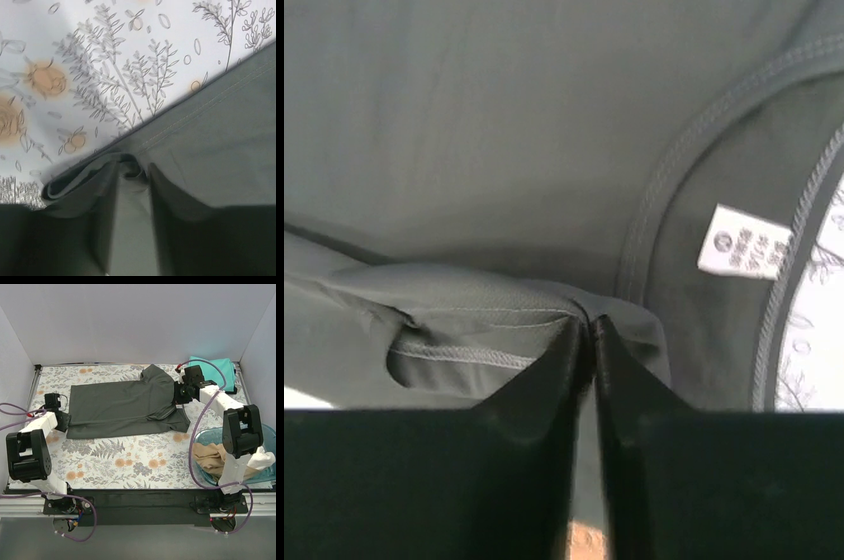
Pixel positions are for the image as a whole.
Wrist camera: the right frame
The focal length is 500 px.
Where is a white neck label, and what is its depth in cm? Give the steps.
Location: (743, 241)
Endpoints: (706, 236), (782, 260)
Span in pixels = √((782 - 706)² + (260 - 236)²) = 80 px
Physical span ≈ 3.1 cm
Depth = focal length · physical span / span in pixels = 500 · 3.1 / 80 = 19.4 cm
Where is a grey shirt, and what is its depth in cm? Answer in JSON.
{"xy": [440, 106], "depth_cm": 22.0}
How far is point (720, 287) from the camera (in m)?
0.207
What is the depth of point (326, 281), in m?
0.238
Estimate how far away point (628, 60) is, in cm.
19.5
